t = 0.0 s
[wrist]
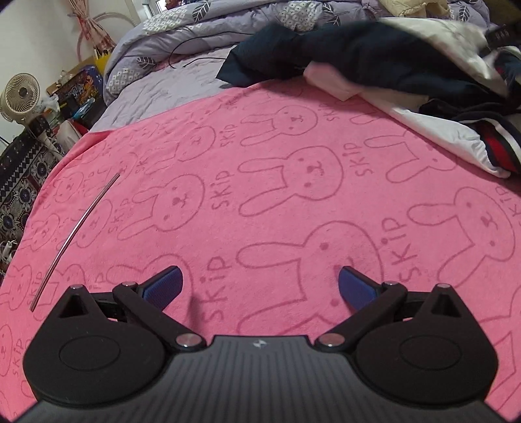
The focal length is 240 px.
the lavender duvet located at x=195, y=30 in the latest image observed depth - 68 centimetres
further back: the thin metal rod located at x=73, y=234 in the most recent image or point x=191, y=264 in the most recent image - the thin metal rod located at x=73, y=234 in the most recent image
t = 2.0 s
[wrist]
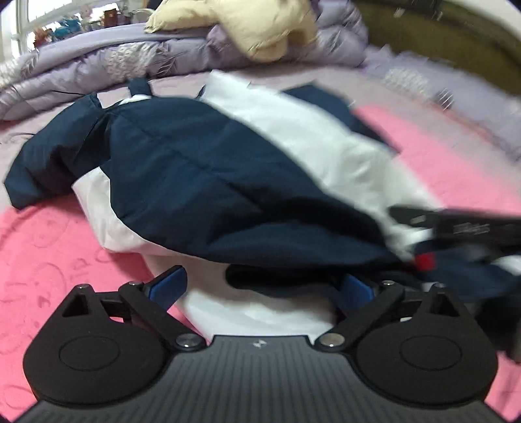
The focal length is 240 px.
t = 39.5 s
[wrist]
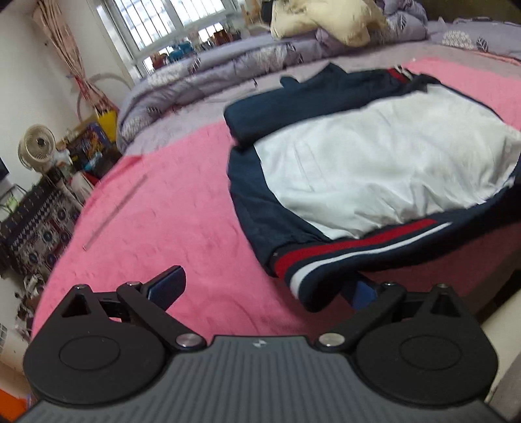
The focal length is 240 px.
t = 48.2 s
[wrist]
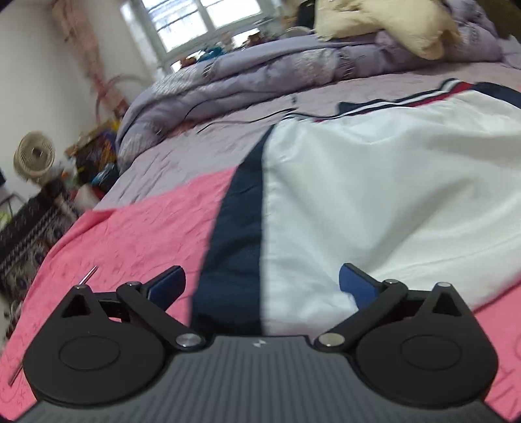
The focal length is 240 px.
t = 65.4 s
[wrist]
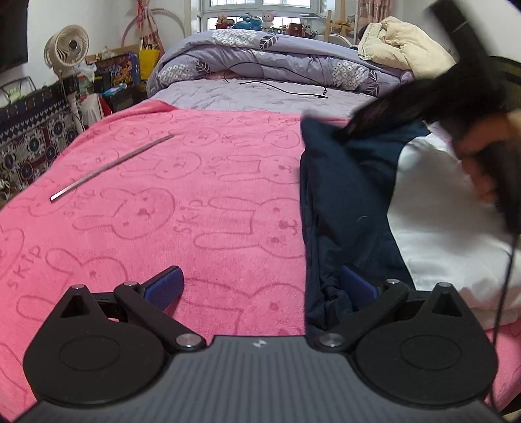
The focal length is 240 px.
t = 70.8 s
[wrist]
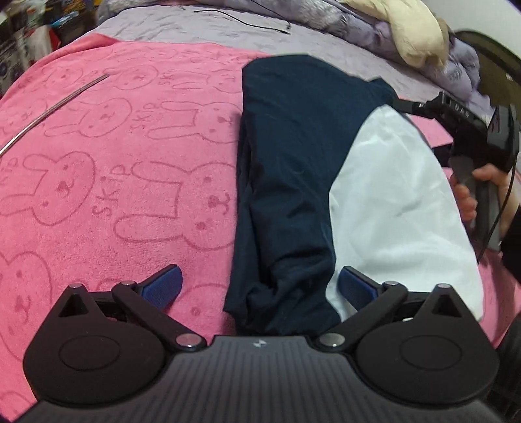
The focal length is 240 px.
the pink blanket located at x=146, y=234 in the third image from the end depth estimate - 30 centimetres
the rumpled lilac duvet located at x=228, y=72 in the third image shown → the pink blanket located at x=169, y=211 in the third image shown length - 88 centimetres
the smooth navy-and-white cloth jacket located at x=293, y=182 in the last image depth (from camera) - 14 centimetres
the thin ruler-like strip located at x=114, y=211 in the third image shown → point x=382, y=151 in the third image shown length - 47 centimetres
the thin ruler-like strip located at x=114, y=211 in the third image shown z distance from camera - 43 centimetres
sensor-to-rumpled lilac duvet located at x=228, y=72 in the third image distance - 96 centimetres
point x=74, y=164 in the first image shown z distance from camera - 38 centimetres
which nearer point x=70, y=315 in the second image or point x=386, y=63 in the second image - point x=70, y=315 in the second image
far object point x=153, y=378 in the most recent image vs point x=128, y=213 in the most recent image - point x=128, y=213 in the most recent image
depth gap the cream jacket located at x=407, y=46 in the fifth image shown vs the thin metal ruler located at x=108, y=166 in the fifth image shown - 47 centimetres
